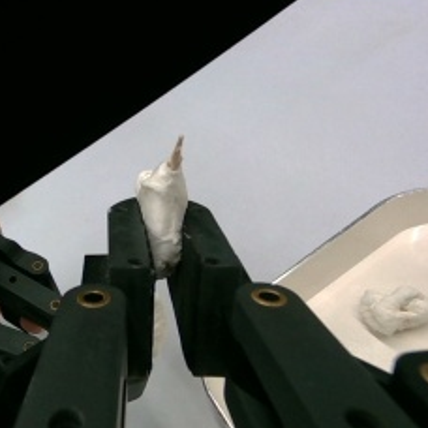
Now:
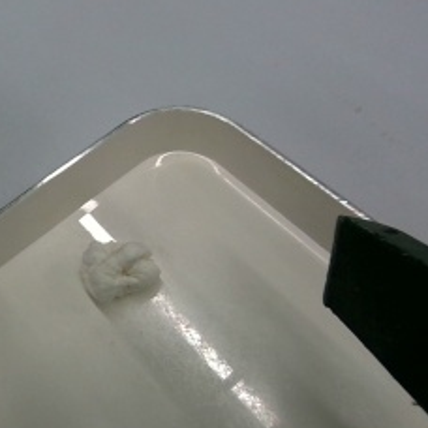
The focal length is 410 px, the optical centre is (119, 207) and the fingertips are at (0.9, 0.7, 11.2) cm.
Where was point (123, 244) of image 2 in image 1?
[397, 287]
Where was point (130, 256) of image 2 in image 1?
[406, 295]
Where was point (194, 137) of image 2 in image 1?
out of view
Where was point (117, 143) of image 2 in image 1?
[377, 218]
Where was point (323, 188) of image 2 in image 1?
out of view
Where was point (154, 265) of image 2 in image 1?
out of view
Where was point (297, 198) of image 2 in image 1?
out of view
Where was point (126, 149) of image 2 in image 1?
[385, 223]
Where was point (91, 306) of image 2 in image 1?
[374, 340]
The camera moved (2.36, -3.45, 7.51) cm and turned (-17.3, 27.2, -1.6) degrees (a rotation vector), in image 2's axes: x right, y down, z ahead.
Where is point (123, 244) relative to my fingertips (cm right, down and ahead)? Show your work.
Same point in image 1: (397, 287)
Lens distortion: small
With the camera's turn undone = (397, 287) rotated by (17.3, -27.2, 1.6) degrees = (166, 161)
Shift in y = 161 − 244 = -83 px
Pixels from centre = 161 − 207 = -46 px
Depth = (focal length × move down − pixels from centre × move ahead) / shift = (410 × (-3.45) − (-46) × 7.51) / (-83) = (-1414.5 − (-345.46)) / (-83) = -1069.04 / (-83) = 12.9 cm
Right of the camera = (x − centre x) × depth / focal length = (123 − 119) × 12.9 / 410 = 0.1 cm
Down from the camera = (y − centre y) × depth / focal length = (244 − 207) × 12.9 / 410 = 1.2 cm
From the fingertips = (right, down, depth) − fingertips = (0.1, 1.2, 12.9) − (0.9, 0.7, 11.2) = (-0.8, 0.5, 1.7) cm
If I closed now, would that point be between the fingertips? maybe
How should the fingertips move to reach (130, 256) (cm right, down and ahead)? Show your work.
Same point in image 1: (406, 295)
Lens distortion: small
With the camera's turn undone = (406, 295) rotated by (17.3, -27.2, 1.6) degrees = (171, 167)
Shift in y = 167 − 256 = -89 px
Pixels from centre = 167 − 207 = -40 px
Depth = (focal length × move down − pixels from centre × move ahead) / shift = (410 × (-3.45) − (-40) × 7.51) / (-89) = (-1414.5 − (-300.4)) / (-89) = -1114.1 / (-89) = 12.5 cm
Right of the camera = (x − centre x) × depth / focal length = (130 − 119) × 12.5 / 410 = 0.3 cm
Down from the camera = (y − centre y) × depth / focal length = (256 − 207) × 12.5 / 410 = 1.5 cm
From the fingertips = (right, down, depth) − fingertips = (0.3, 1.5, 12.5) − (0.9, 0.7, 11.2) = (-0.6, 0.8, 1.3) cm
If I closed now, would that point be between the fingertips? maybe
